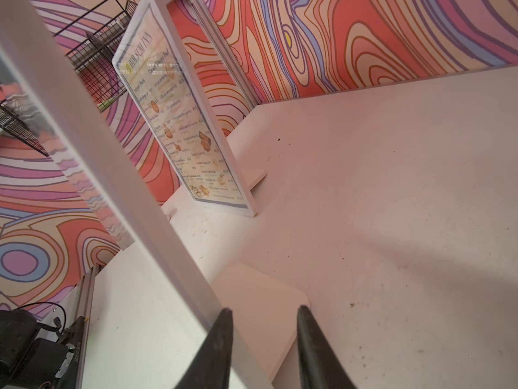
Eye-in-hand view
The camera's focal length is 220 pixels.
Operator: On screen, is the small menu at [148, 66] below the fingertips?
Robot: No
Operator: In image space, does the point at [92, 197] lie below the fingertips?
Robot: No
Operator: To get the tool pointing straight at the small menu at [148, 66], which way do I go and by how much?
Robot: 0.185 m left and 0.102 m up
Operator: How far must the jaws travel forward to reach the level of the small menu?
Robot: Approx. 0.317 m
